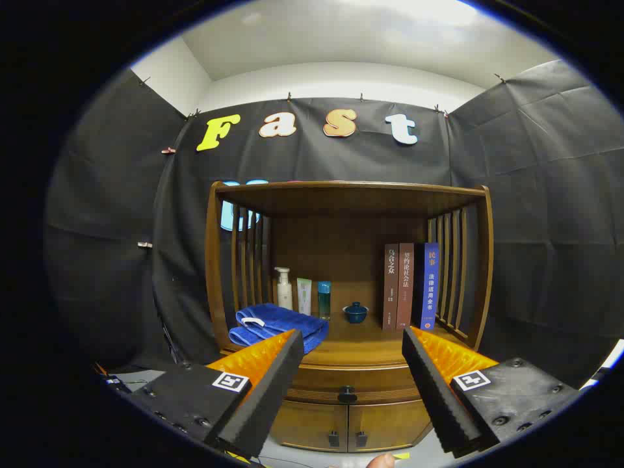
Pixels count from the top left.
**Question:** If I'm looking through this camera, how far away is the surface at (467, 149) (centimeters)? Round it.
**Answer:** approximately 90cm

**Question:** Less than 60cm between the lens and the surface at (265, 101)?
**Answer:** no

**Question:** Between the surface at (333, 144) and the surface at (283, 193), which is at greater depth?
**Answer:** the surface at (333, 144)

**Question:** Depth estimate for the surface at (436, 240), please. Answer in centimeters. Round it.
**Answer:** approximately 58cm

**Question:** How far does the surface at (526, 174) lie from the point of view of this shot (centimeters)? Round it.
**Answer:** approximately 52cm

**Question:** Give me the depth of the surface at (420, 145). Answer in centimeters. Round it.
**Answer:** approximately 105cm

